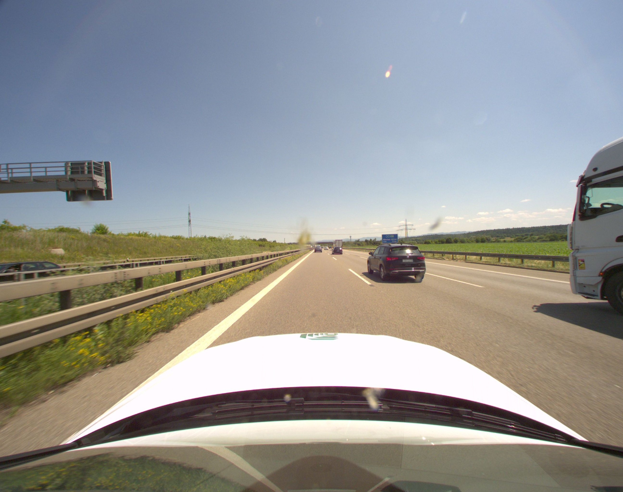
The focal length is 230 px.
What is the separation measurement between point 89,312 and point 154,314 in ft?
2.86

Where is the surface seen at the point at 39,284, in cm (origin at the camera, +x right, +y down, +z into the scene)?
(-342, 48, 288)

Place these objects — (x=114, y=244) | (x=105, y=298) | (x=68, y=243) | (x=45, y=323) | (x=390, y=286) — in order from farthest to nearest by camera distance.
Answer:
(x=114, y=244), (x=68, y=243), (x=390, y=286), (x=105, y=298), (x=45, y=323)

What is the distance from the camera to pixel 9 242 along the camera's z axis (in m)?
24.1

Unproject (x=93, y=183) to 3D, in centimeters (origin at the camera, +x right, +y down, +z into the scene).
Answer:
(-1597, -433, 1675)

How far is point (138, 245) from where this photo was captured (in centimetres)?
4021

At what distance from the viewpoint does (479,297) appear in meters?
6.57

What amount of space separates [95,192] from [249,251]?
545 inches

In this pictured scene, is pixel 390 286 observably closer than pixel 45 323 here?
No

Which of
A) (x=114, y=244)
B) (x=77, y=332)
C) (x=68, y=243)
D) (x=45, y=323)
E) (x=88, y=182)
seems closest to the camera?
(x=45, y=323)

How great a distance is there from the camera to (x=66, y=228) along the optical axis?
109ft

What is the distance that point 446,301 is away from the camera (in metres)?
6.19

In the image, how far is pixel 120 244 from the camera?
3635cm

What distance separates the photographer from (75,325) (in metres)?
3.10

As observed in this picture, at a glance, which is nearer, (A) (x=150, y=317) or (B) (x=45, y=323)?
(B) (x=45, y=323)

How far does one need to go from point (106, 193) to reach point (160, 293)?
61.7ft

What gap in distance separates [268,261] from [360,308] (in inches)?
417

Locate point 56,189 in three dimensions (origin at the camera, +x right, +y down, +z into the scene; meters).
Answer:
(-18.97, -3.97, 17.04)

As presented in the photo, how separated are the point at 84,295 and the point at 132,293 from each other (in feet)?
2.59

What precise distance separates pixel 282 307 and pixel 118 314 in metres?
3.15

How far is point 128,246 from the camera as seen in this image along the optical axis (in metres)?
37.6

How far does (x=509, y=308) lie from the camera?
5.41m

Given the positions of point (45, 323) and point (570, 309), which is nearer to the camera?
point (45, 323)
